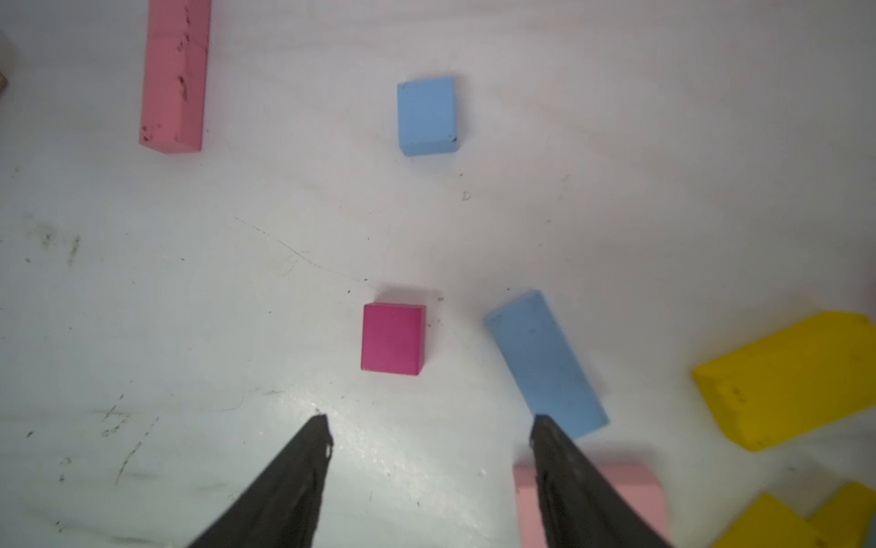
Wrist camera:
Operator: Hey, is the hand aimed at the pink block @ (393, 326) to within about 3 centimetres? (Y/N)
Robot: Y
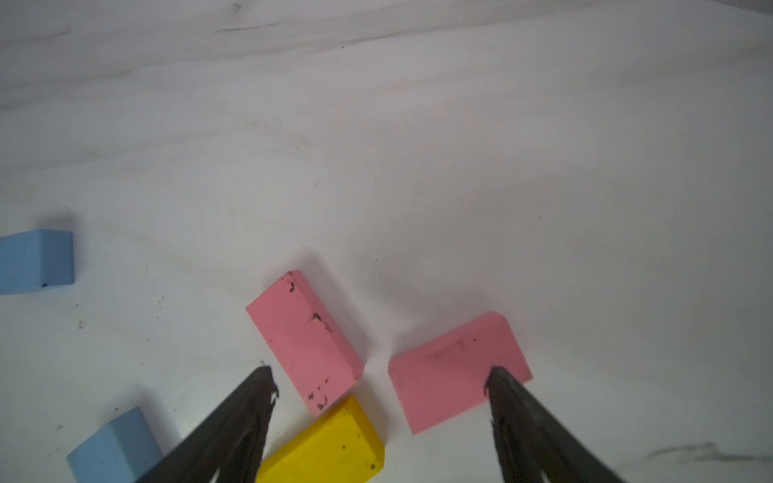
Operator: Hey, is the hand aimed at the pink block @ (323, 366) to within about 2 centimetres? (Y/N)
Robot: N
